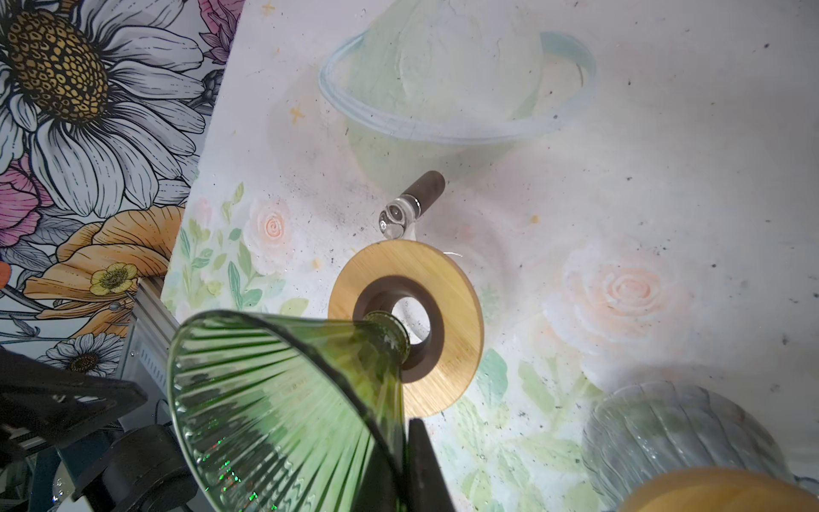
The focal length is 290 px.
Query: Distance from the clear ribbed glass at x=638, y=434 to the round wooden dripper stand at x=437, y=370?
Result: 5.6 in
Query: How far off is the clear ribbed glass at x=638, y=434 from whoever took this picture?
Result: 7.3 in
